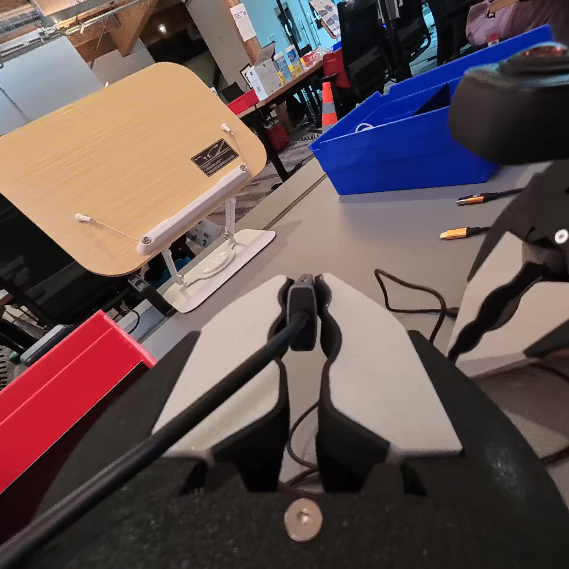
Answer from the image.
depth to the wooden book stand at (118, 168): 481mm
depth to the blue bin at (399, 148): 423mm
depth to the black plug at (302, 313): 94mm
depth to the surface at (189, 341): 92mm
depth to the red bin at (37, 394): 377mm
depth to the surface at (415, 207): 420mm
